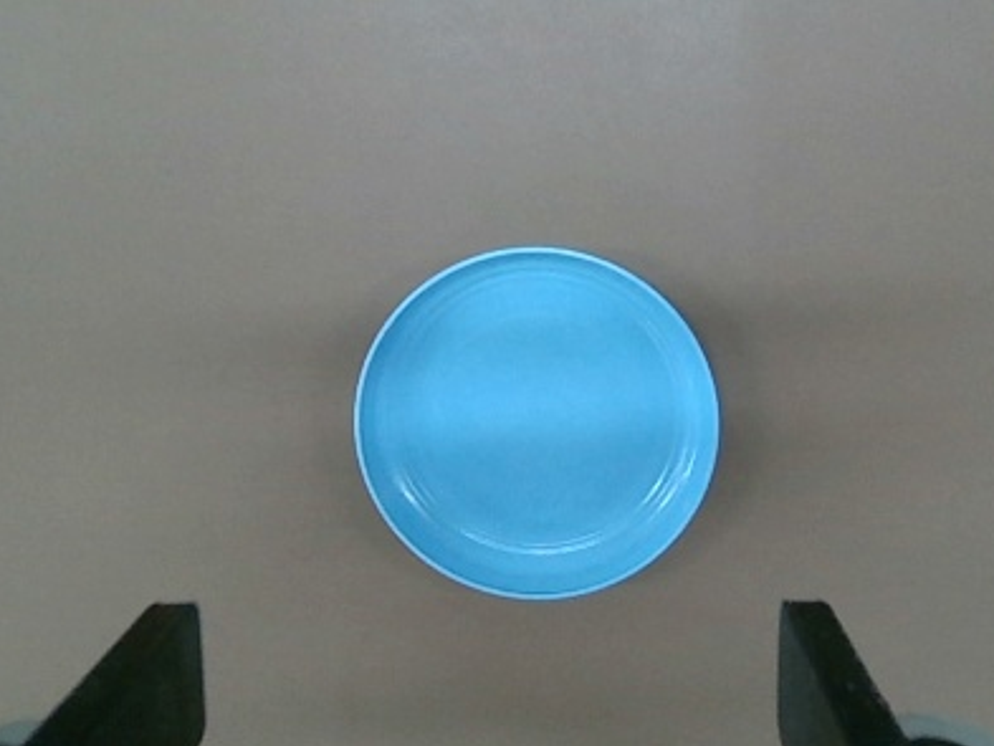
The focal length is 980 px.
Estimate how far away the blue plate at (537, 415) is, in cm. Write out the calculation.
Real size ≈ 19.6 cm
Edges: (355, 423), (717, 423)
Apparent size = 717 - 355 = 362 px
Depth = focal length × real size / apparent size = 980 × 19.6 / 362 = 53.1 cm
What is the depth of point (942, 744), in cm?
10.9
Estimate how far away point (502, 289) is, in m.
0.538
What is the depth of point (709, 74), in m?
0.527
